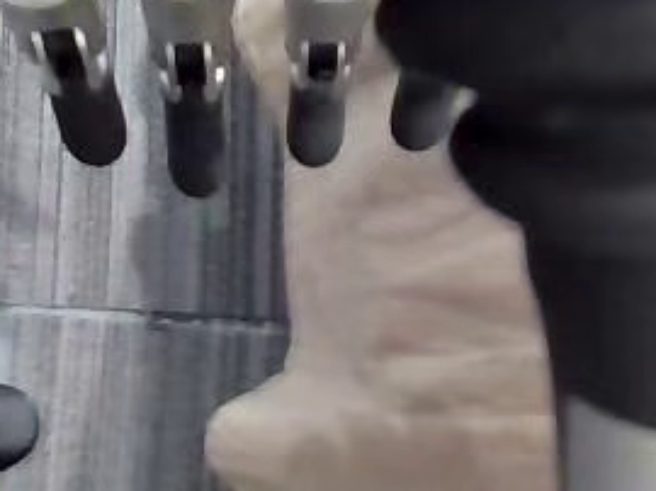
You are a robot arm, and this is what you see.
Question: Estimate the camera's range to pixel <144, 343>. [mm] Just the number.
Answer: 589

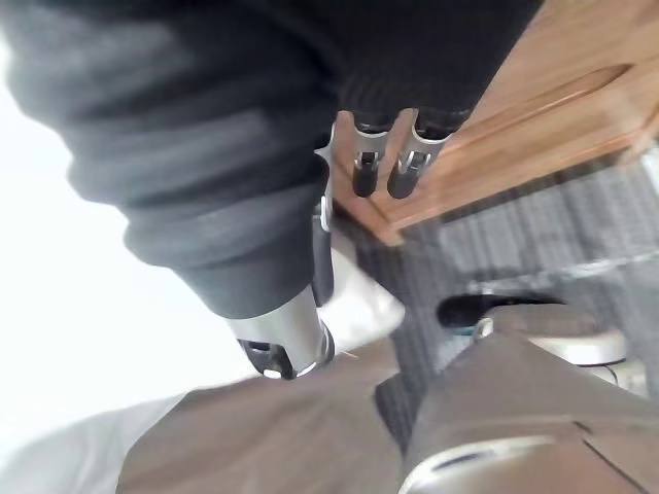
Question: Estimate the camera's range to pixel <479, 429>. [mm] Just the number.
Answer: 130

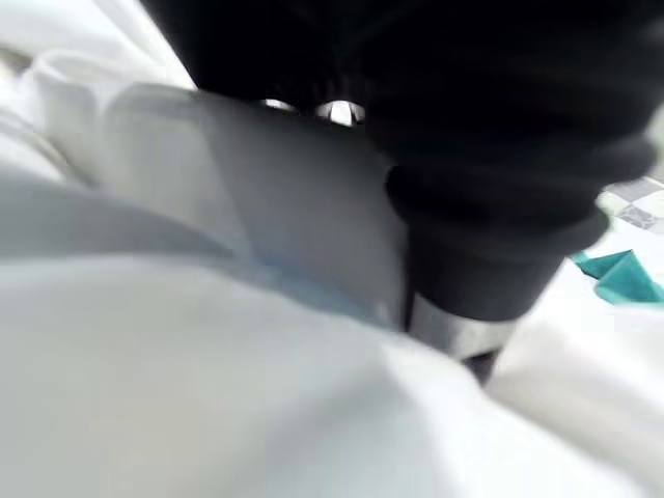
Question: Estimate the camera's range to pixel <340, 330>. [mm] Just the number.
Answer: 83

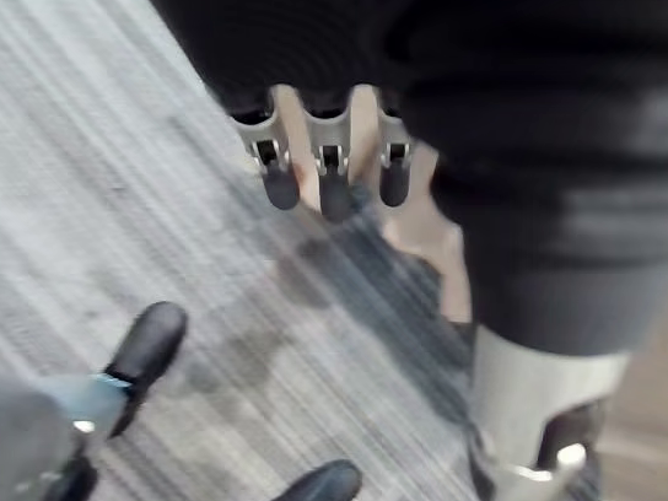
Question: Estimate the camera's range to pixel <7, 21>. [mm] Just the number.
Answer: 569

